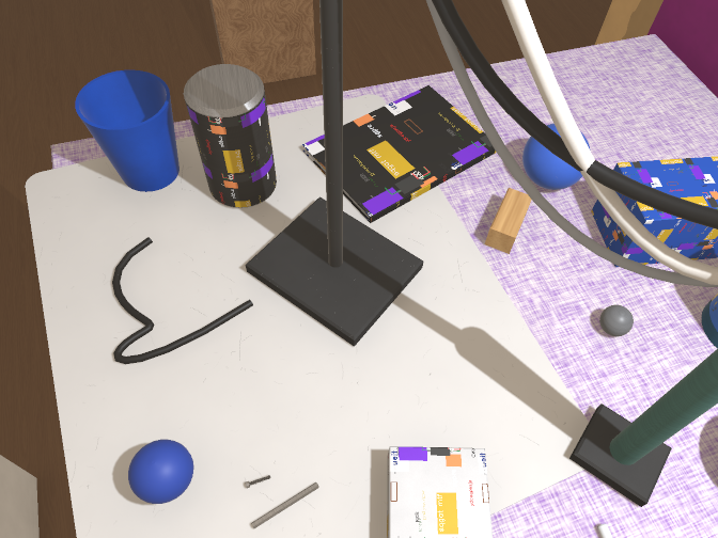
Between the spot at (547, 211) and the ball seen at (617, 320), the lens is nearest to the spot at (547, 211).
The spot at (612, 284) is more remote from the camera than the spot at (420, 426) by 8 cm.
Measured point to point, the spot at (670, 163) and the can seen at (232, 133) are 40 cm apart.
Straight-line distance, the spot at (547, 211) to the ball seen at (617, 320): 22 cm.
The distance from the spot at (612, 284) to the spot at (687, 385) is 22 cm.
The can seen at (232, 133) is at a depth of 50 cm.
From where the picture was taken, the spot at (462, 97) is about 69 cm away.
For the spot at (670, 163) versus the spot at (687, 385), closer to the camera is the spot at (687, 385).
